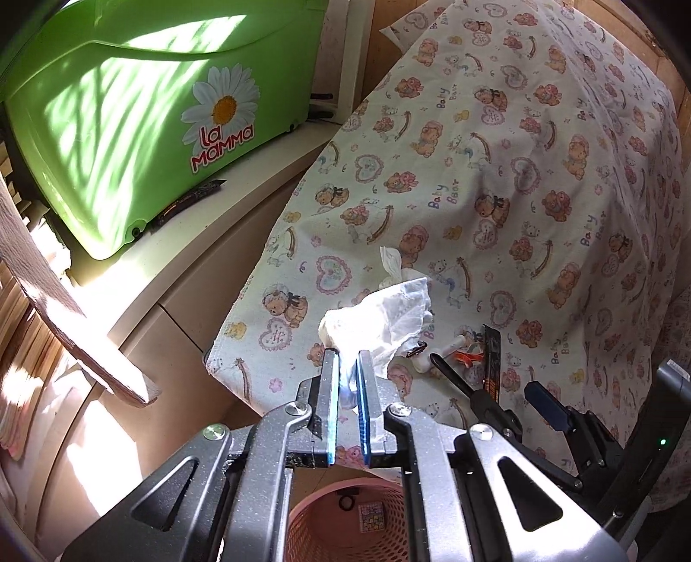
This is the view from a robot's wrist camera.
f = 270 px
Depth-wise, of point column 458, row 138 and the crumpled white tissue seen at column 388, row 311, the nearer is the crumpled white tissue seen at column 388, row 311.
From where the picture was taken, the small printed packet seen at column 371, row 516 is about 0.400 m away.
Measured from the camera, point column 433, row 266 is 0.238 m away.
